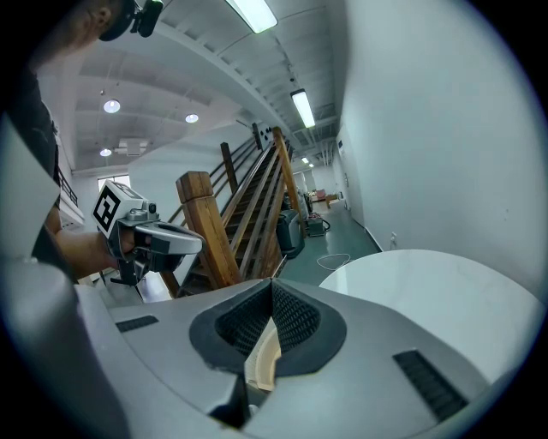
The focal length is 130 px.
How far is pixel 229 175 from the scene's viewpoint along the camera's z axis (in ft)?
9.750

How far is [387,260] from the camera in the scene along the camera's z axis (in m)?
0.347

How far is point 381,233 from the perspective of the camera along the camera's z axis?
1.319 m

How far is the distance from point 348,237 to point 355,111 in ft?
6.467

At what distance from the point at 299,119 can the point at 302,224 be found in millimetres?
2312

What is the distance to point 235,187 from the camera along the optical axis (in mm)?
3031

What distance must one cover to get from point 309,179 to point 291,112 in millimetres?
3152

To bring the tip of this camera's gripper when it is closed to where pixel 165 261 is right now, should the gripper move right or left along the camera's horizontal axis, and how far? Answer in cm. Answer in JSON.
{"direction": "left", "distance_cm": 18.5}

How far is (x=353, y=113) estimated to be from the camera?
126.3 cm

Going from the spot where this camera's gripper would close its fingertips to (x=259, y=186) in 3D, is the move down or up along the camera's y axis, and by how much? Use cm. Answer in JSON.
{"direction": "up", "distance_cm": 38.8}

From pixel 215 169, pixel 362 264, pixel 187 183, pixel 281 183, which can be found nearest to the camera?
pixel 362 264

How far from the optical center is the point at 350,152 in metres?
2.003

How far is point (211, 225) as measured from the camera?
2.317ft

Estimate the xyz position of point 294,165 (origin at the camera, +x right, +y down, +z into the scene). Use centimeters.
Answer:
(81.3, -204.5, 497.1)

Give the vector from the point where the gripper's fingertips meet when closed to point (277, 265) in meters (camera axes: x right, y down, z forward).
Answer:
(0.062, 0.610, 1.601)

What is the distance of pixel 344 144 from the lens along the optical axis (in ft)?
7.280

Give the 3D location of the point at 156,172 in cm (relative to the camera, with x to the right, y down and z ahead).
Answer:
(-180.3, -67.6, 152.6)

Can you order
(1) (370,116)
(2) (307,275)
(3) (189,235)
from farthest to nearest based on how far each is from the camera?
(2) (307,275) → (1) (370,116) → (3) (189,235)

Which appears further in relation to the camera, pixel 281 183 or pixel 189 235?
pixel 281 183

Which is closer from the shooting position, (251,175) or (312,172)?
(251,175)

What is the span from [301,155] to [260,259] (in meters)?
4.434

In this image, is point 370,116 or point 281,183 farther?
point 281,183

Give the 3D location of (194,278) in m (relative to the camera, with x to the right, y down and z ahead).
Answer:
(-1.207, 0.938, 1.695)

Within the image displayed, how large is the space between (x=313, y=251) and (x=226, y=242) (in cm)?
164.4

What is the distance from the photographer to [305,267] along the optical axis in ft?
5.602

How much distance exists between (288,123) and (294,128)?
25.3 centimetres

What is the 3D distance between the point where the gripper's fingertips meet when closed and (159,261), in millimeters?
209
